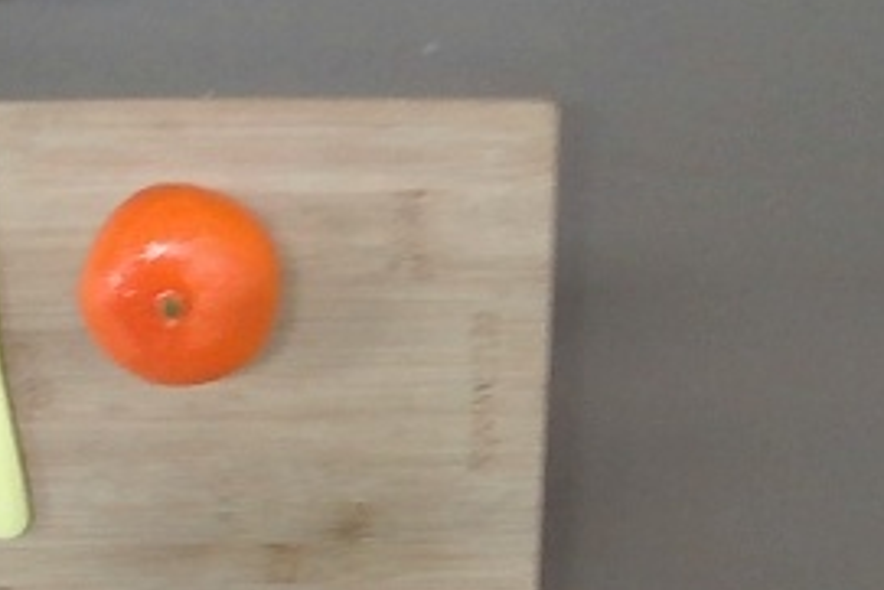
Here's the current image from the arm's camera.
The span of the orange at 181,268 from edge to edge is seven centimetres.
